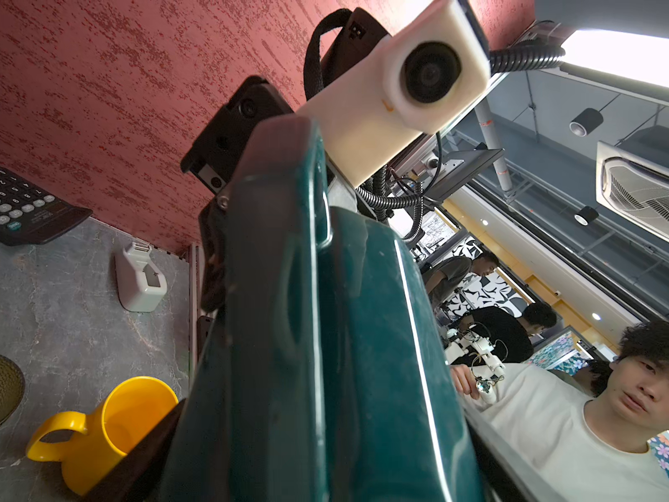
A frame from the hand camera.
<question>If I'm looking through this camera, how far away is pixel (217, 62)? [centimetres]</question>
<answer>49.8 centimetres</answer>
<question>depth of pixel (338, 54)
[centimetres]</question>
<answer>18.2 centimetres</answer>
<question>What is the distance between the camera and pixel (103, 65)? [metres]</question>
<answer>0.440 metres</answer>
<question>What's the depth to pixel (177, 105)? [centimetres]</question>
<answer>51.2 centimetres</answer>
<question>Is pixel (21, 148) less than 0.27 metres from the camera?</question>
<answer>no</answer>
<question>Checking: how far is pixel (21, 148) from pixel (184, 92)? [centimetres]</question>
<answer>29.5 centimetres</answer>
